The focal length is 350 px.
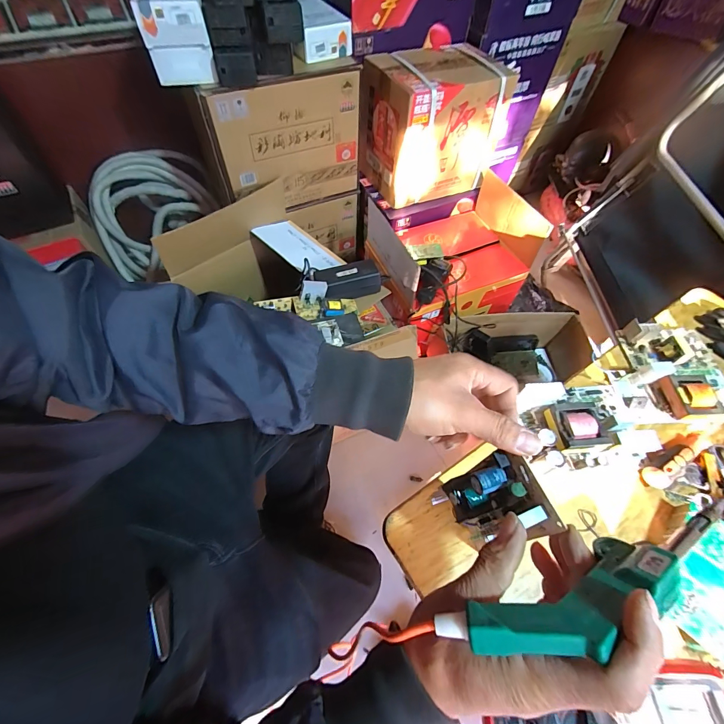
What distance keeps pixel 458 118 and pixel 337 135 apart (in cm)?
31.0

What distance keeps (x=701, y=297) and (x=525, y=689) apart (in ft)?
2.15

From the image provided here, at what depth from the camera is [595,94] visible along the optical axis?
136.3cm

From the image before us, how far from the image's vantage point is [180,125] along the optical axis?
105.2 centimetres

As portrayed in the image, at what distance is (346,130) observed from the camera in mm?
932

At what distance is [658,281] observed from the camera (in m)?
0.94

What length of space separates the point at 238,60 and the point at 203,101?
107 mm

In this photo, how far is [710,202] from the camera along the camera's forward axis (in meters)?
0.83

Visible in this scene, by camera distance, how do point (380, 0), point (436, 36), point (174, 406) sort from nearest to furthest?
1. point (174, 406)
2. point (380, 0)
3. point (436, 36)

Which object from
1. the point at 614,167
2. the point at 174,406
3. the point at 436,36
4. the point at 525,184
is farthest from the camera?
the point at 525,184

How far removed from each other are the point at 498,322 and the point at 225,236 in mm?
798

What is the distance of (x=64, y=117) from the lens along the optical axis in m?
0.93

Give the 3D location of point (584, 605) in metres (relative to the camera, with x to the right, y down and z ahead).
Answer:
(0.126, 0.138, 0.199)

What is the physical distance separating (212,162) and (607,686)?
54.40 inches

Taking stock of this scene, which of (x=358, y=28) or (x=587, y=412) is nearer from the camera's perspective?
(x=587, y=412)

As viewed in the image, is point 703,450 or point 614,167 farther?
point 614,167

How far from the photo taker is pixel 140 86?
947 millimetres

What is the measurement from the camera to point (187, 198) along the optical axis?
113.9 cm

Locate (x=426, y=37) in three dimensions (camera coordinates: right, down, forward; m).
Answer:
(0.166, -0.840, 0.910)

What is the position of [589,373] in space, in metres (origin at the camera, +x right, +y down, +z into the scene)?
(0.314, 0.015, 0.486)

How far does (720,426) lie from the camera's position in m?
0.45

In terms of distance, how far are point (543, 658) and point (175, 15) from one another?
1.00 m

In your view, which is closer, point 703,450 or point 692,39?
point 703,450
